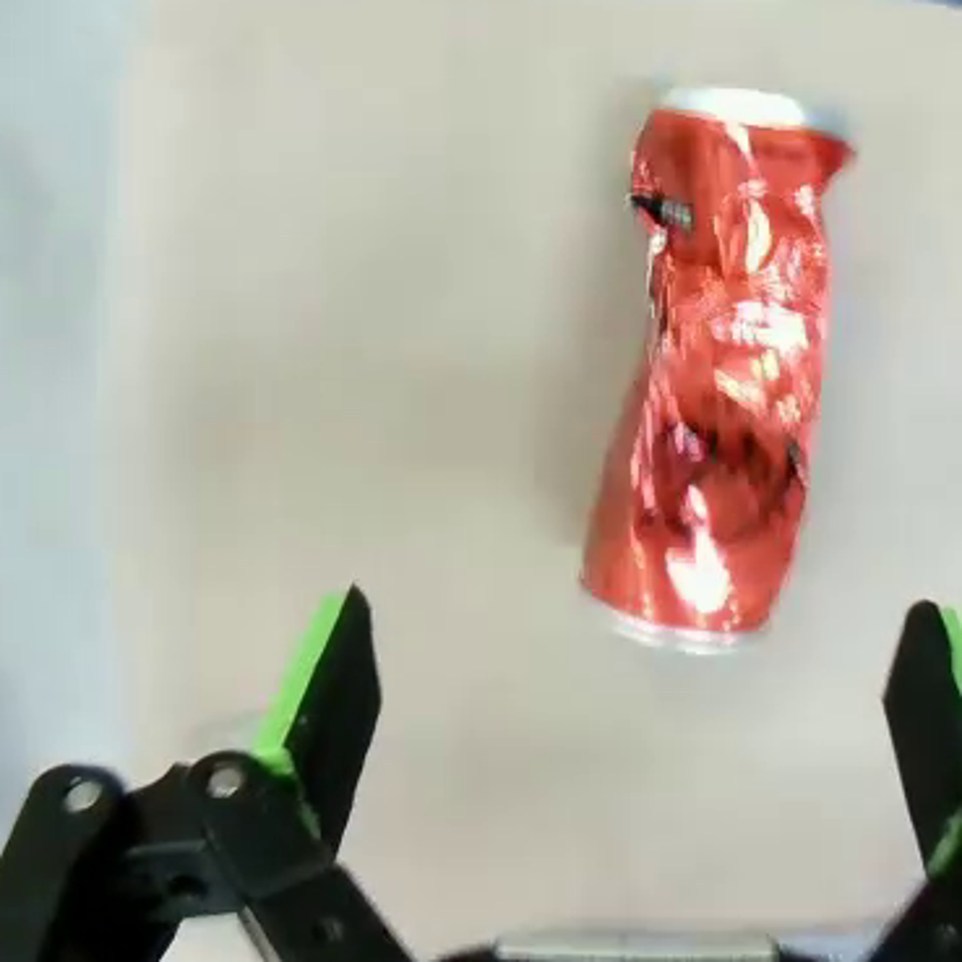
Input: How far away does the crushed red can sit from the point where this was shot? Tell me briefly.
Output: The estimated depth of the crushed red can from the camera is 0.213 m.
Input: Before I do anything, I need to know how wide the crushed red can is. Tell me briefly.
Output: A gripper closing on the crushed red can needs an opening of about 0.041 m.
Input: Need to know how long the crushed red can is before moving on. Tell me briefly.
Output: Judging from the image, the crushed red can is about 0.130 m long.
